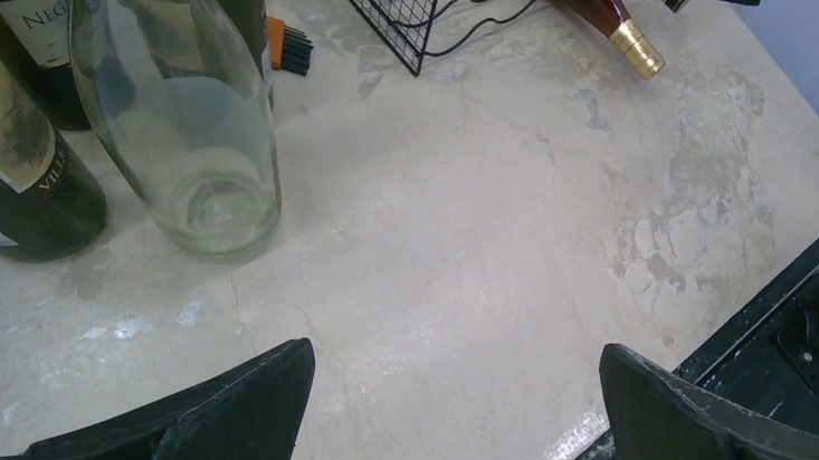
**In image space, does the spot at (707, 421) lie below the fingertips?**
Yes.

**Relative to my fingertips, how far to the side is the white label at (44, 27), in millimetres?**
Roughly 242 mm to the left.

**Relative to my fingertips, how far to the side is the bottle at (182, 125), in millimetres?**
Roughly 127 mm to the left.

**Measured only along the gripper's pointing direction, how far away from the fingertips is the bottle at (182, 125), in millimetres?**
Around 111 mm forward.

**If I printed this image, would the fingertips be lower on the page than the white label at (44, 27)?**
Yes.

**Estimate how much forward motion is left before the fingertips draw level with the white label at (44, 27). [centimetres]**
20.4 cm ahead.

